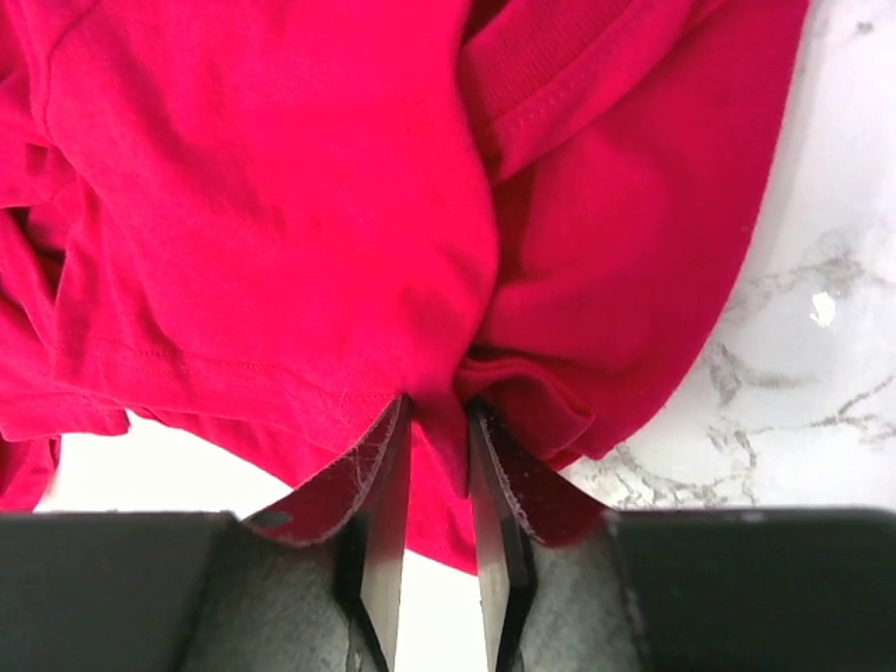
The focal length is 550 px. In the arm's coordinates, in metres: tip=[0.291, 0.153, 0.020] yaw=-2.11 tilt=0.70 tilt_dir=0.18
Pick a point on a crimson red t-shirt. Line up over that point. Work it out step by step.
Crimson red t-shirt: pixel (287, 216)
Spot straight below the gripper: (438, 413)
Error right in the picture ≈ -0.037 m
Error up in the picture ≈ 0.051 m
Picture right, in the arm's axes = (cos(yaw), sin(yaw)) = (cos(-2.11), sin(-2.11)) = (-0.513, -0.858)
Picture up, in the arm's axes = (-sin(yaw), cos(yaw)) = (0.858, -0.513)
Move = error right · picture right + error up · picture up = -0.037 · (-0.513, -0.858) + 0.051 · (0.858, -0.513) = (0.063, 0.006) m
Target = tip + move = (0.291, 0.153) + (0.063, 0.006) = (0.354, 0.159) m
Distance to move = √(0.063² + 0.006²) = 0.063 m
Already lined up (within 0.02 m)? 0.063 ≥ 0.02, so no
